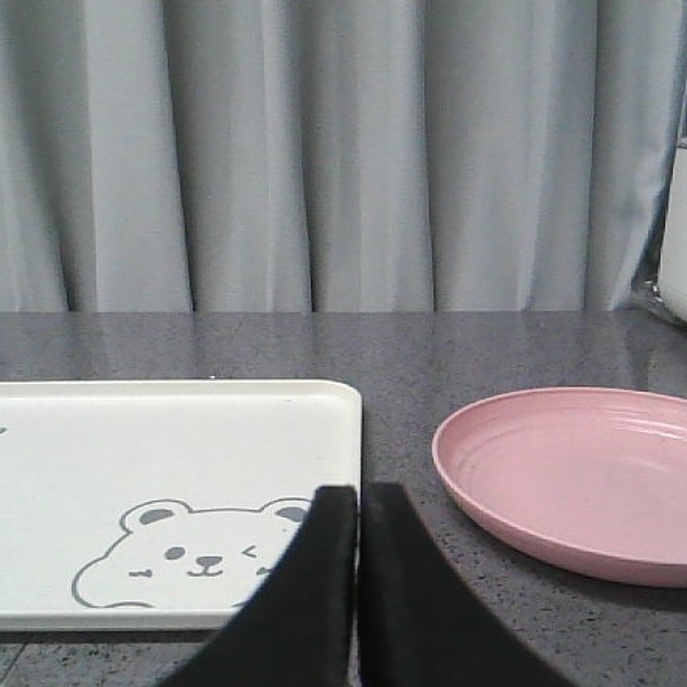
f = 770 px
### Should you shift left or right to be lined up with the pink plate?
right

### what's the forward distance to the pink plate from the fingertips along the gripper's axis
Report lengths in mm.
approximately 253 mm

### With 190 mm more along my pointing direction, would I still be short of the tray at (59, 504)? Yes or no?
yes

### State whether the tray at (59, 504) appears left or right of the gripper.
left

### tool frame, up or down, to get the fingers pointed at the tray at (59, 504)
down

